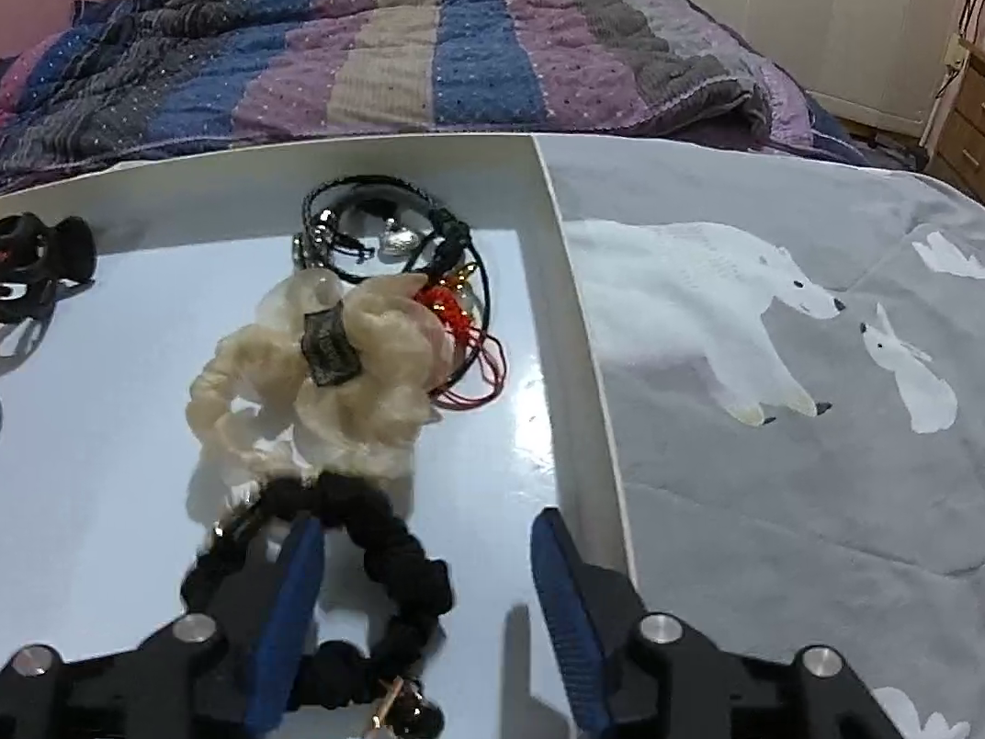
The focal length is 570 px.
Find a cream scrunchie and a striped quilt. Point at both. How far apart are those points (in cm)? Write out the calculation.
Cream scrunchie: pixel (358, 426), depth ≈ 15.4 cm
Striped quilt: pixel (430, 32), depth ≈ 98.6 cm
Gap across the image ≈ 69.7 cm
Depth gap = 98.6 − 15.4 = 83.2 cm
Total distance = √(gap across the image² + depth gap²) = √(69.7² + 83.2²) = 108.5 cm
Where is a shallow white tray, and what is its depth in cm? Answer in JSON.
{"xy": [67, 542], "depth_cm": 14.9}
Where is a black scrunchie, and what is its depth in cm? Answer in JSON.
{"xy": [338, 676], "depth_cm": 11.4}
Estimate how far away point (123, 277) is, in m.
0.226
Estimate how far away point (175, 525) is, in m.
0.153
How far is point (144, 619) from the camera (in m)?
0.135
